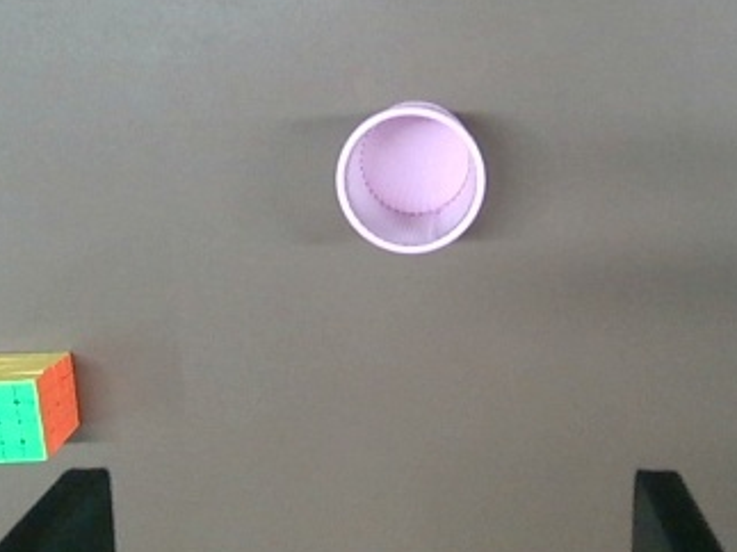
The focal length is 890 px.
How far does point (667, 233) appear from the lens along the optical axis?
62.5cm

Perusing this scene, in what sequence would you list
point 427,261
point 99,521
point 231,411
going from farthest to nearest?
1. point 231,411
2. point 427,261
3. point 99,521

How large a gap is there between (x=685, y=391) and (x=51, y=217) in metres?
0.48

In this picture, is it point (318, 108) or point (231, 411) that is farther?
point (231, 411)

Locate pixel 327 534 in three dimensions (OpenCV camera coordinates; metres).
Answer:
(-0.030, 0.198, 0.707)

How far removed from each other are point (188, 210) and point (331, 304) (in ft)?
0.41

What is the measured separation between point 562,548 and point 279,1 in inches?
18.18

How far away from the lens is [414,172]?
61.8 centimetres

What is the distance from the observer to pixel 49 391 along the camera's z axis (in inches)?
25.80

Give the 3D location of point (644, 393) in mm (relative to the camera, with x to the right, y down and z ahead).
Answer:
(206, 87, 656)

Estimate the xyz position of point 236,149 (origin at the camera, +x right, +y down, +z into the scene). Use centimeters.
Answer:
(-9.4, -9.2, 63.7)

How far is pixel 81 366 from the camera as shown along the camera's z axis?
0.69 meters

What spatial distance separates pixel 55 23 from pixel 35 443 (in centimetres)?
29.5

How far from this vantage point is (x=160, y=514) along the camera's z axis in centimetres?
71.5

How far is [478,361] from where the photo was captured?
2.170ft

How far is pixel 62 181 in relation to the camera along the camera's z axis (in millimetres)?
654

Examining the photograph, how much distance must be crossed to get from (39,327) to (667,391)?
0.47 meters

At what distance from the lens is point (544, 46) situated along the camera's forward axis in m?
0.60

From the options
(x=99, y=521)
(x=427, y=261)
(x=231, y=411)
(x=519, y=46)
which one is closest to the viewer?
(x=99, y=521)

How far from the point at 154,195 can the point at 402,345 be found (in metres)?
0.21

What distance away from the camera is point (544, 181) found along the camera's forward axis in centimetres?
62.3

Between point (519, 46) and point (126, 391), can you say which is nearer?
point (519, 46)

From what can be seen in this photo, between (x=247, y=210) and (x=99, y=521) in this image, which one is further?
(x=247, y=210)
